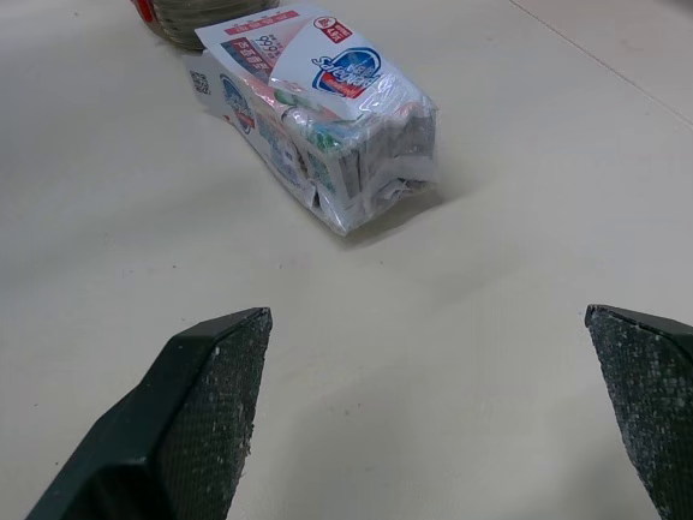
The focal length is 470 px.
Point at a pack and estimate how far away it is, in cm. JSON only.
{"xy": [315, 106], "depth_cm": 16.0}
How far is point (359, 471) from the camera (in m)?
0.12
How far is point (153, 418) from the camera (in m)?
0.06
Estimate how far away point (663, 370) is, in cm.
7.5
